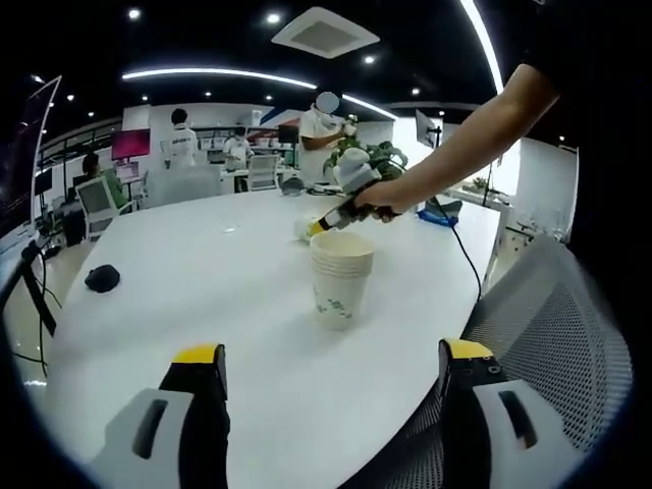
Prompt: please estimate depth for the cup at [347, 257]
A) 21 centimetres B) 45 centimetres C) 10 centimetres D) 5 centimetres
Response: A

Prompt: With the gripper opened to 10 centimetres, will the cup at [347, 257] fit between the fingers?
A) No B) Yes
Response: B

Prompt: Determine the length of the cup at [347, 257].
A) 12 centimetres B) 4 centimetres C) 22 centimetres D) 7 centimetres
Response: A

